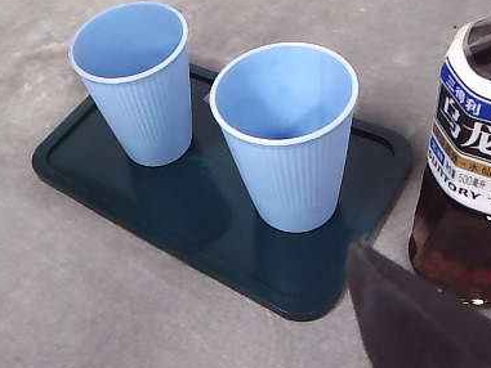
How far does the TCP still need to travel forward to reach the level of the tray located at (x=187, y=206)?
I'd say 26.5 centimeters.
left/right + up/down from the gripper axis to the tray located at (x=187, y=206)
Move 1.4 centimeters right and 13.5 centimeters down.
